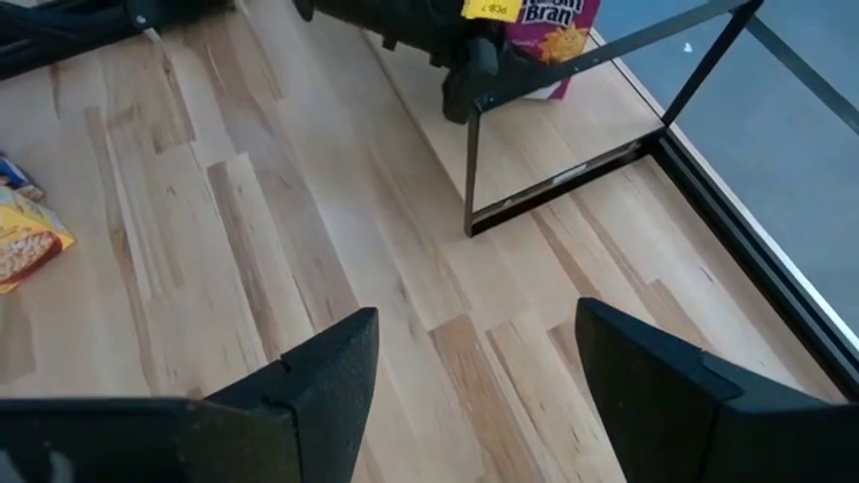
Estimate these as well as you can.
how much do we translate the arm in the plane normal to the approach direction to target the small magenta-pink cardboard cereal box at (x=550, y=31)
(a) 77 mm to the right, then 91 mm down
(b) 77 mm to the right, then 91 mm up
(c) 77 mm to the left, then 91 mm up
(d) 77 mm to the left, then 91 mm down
b
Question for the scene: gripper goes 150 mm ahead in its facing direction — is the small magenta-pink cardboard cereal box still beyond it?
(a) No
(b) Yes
b
